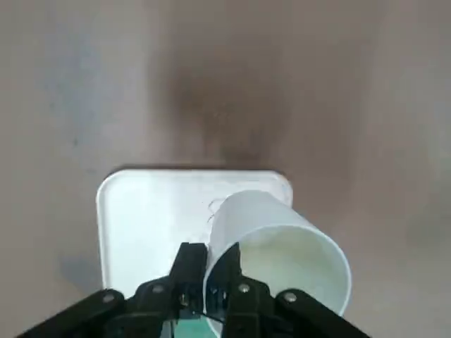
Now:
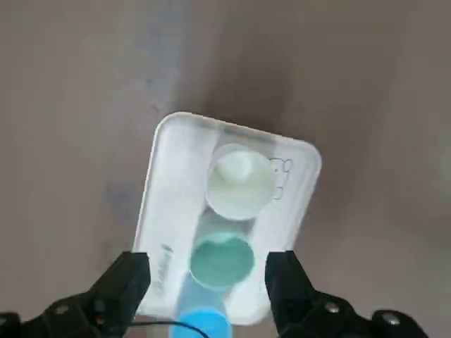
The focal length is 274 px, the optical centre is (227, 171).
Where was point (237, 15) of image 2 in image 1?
[158, 50]
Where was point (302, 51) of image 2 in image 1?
[244, 73]
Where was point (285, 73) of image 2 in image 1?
[229, 102]
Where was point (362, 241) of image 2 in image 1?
[354, 253]
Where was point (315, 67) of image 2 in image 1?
[262, 88]
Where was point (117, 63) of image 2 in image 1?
[33, 134]
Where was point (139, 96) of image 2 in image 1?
[70, 163]
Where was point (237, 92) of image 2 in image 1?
[180, 134]
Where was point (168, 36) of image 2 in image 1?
[83, 92]
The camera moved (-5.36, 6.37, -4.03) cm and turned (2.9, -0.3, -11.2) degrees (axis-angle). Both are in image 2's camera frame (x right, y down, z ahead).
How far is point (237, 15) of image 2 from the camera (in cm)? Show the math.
In image 1: (158, 50)
Lens distortion: small
With the camera's turn undone = (158, 50) rotated by (-2.9, 0.3, 11.2) degrees = (184, 56)
Parallax in x = 184 - 237 = -53 px
Pixels from centre = 184 - 227 = -43 px
Depth = (focal length * move right - pixels from centre * move ahead) / parallax = (274 * (-5.36) - (-43) * (-4.03)) / (-53) = (-1468.64 - 173.29) / (-53) = -1641.93 / (-53) = 31.0 cm
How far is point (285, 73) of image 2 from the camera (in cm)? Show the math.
In image 1: (229, 102)
Lens distortion: small
With the camera's turn undone = (229, 102) rotated by (-2.9, 0.3, 11.2) degrees = (242, 118)
Parallax in y = 118 - 73 = 45 px
Pixels from centre = 118 - 171 = -53 px
Depth = (focal length * move down - pixels from centre * move ahead) / parallax = (274 * 6.37 - (-53) * (-4.03)) / 45 = (1745.38 - 213.59) / 45 = 1531.79 / 45 = 34.0 cm
